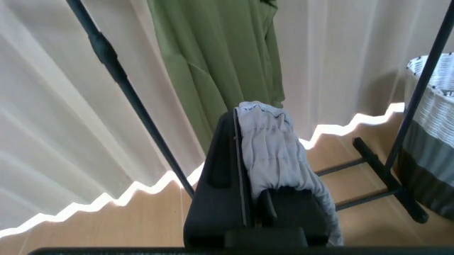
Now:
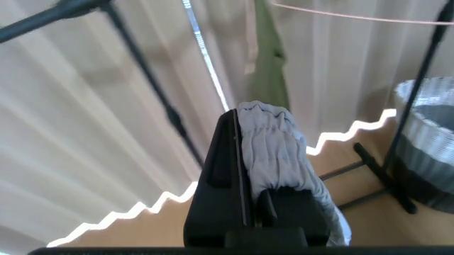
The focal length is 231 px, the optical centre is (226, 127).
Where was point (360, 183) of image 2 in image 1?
[359, 183]
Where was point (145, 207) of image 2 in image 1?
[110, 199]
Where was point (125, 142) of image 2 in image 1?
[77, 110]
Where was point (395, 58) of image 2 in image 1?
[406, 32]
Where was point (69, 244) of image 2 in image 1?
[20, 235]
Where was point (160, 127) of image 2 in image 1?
[119, 94]
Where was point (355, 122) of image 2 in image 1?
[356, 115]
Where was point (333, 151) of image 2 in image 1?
[329, 146]
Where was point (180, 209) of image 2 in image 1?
[151, 202]
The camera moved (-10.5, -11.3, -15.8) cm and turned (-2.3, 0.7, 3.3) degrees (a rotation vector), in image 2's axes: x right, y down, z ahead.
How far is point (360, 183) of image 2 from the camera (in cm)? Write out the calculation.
Match in image 1: (359, 183)
Lens distortion: small
With the camera's turn undone = (359, 183) rotated by (2.3, -0.7, -3.3) degrees = (357, 165)
Parallax in y = 165 - 183 = -18 px
Pixels from centre = 165 - 127 = 38 px
Depth = (focal length * move down - pixels from centre * move ahead) / parallax = (231 * (-11.3) - 38 * (-15.8)) / (-18) = (-2610.3 - (-600.4)) / (-18) = -2009.9 / (-18) = 111.7 cm
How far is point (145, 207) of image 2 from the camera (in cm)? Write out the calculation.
Match in image 1: (110, 199)
Lens distortion: small
With the camera's turn undone = (110, 199) rotated by (2.3, -0.7, -3.3) degrees = (112, 196)
Parallax in x = 112 - 145 = -33 px
Pixels from centre = 112 - 226 = -114 px
Depth = (focal length * move right - pixels from centre * move ahead) / parallax = (231 * (-10.5) - (-114) * (-15.8)) / (-33) = (-2425.5 - 1801.2) / (-33) = -4226.7 / (-33) = 128.1 cm
